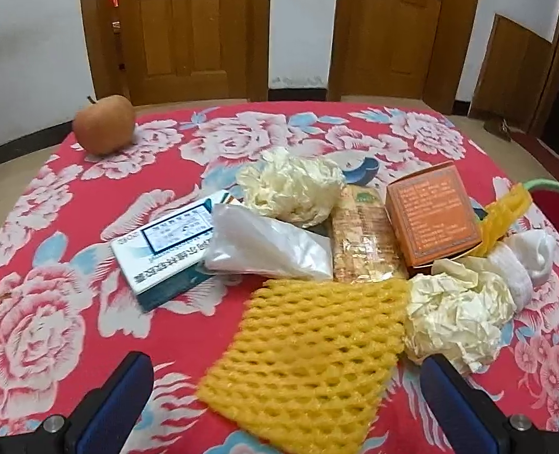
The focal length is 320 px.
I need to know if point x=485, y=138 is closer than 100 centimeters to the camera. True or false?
False
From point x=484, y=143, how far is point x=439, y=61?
70 centimeters
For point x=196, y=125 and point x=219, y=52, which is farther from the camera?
Point x=219, y=52
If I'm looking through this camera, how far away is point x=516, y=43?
159 centimeters
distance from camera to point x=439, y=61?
190 centimeters
